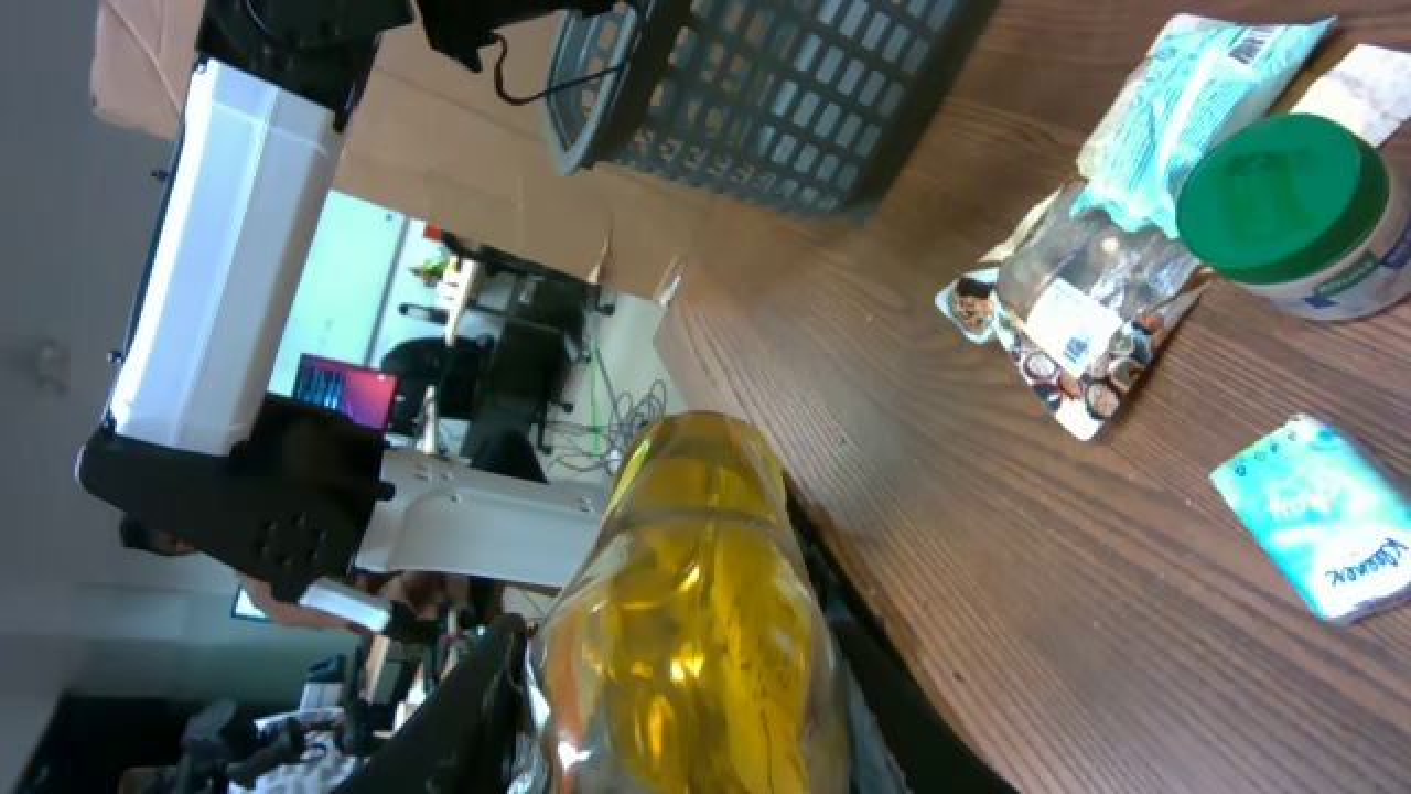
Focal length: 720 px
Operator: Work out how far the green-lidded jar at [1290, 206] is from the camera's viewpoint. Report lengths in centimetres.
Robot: 28.0
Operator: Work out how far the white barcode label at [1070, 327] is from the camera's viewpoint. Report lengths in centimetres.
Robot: 40.8
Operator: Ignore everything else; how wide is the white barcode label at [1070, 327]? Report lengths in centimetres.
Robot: 4.9
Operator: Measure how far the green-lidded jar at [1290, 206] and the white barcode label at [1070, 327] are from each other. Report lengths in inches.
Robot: 5.3
